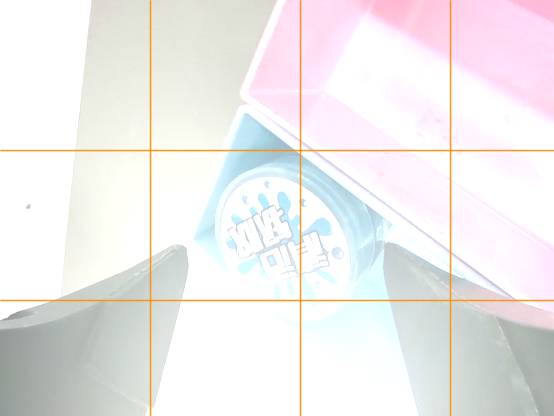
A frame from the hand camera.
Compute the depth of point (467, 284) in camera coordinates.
9.5 centimetres

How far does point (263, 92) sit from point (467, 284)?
9.4 centimetres

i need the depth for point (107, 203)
30.7 centimetres

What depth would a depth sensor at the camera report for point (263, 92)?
12.7 centimetres

